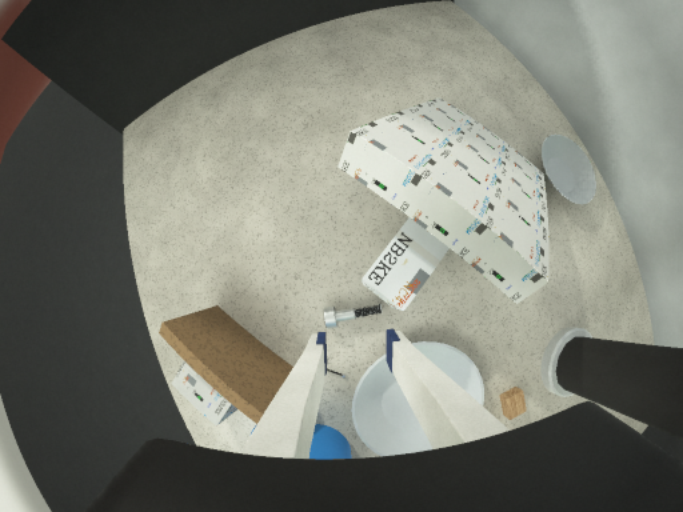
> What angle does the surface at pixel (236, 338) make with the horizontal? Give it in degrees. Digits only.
77
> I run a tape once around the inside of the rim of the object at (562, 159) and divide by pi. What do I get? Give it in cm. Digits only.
10.3
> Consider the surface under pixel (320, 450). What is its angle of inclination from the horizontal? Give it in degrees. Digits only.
87
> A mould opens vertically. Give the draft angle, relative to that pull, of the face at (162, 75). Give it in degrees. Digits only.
0
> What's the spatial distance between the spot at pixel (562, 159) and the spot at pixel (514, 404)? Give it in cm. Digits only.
33.8
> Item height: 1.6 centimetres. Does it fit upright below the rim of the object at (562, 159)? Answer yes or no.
yes
